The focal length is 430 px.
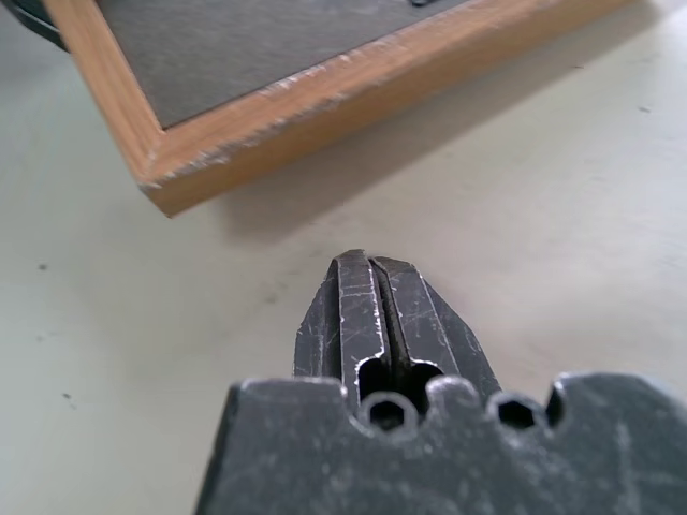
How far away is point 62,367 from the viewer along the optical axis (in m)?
0.109

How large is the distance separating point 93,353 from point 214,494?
0.283ft

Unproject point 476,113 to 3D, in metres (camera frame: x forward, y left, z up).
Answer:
(0.126, -0.041, 0.043)

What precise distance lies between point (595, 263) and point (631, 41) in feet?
0.247

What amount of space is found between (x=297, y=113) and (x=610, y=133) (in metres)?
0.091

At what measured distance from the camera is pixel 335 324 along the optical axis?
2.88 inches

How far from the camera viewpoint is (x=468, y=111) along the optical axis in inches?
4.97

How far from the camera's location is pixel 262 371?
0.345ft

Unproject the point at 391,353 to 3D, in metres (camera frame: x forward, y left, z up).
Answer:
(0.068, -0.009, -0.015)

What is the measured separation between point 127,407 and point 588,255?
0.405ft

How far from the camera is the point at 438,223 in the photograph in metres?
0.115

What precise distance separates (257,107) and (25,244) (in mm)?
84

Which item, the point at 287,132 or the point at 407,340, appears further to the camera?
the point at 287,132

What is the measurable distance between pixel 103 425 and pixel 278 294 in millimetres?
53

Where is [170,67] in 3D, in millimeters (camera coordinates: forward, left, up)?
(98, 39, 44)

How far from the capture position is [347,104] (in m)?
0.101

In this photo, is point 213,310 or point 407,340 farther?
point 213,310

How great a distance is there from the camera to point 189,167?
0.299ft

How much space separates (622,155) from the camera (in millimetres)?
118

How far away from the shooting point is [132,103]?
0.095 meters
